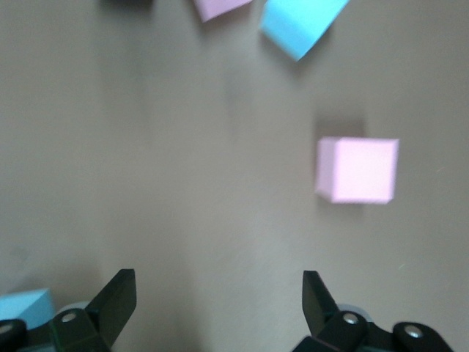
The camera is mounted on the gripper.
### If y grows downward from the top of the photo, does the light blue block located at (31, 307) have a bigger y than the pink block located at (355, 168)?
yes

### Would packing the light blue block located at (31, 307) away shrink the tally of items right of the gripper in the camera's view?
no

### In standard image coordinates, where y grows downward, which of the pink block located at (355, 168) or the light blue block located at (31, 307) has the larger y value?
the light blue block

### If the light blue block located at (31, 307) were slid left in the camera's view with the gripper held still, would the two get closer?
no

